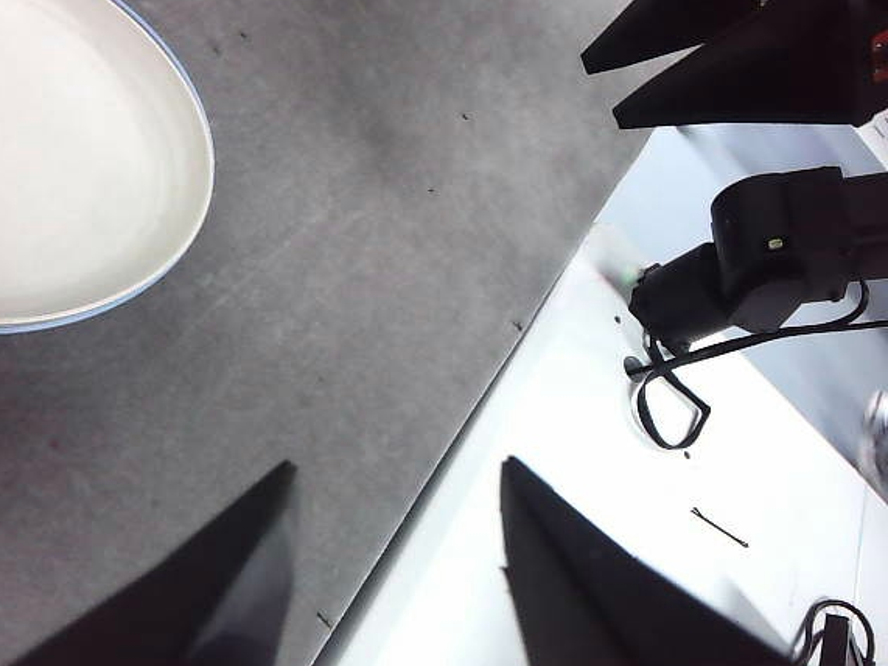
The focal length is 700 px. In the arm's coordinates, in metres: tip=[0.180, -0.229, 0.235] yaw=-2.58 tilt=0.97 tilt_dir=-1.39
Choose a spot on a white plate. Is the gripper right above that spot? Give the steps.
White plate: at (24, 140)
Where the gripper would land: (158, 616)
Error right in the picture ~ -0.095 m
Error up in the picture ~ 0.187 m
Picture right, in the arm's axes = (cos(yaw), sin(yaw)) = (cos(-2.58), sin(-2.58)) = (-0.846, -0.533)
Picture up, in the arm's axes = (-sin(yaw), cos(yaw)) = (0.533, -0.846)
Move = error right * picture right + error up * picture up = -0.095 * (-0.846, -0.533) + 0.187 * (0.533, -0.846) = (0.180, -0.108) m
Goal = tip + move = (0.180, -0.229) + (0.180, -0.108) = (0.360, -0.337) m
Distance to move = sqrt(0.180**2 + (-0.108)**2) = 0.210 m
Lined up (within 0.02 m)? 0.210 >= 0.02, so no
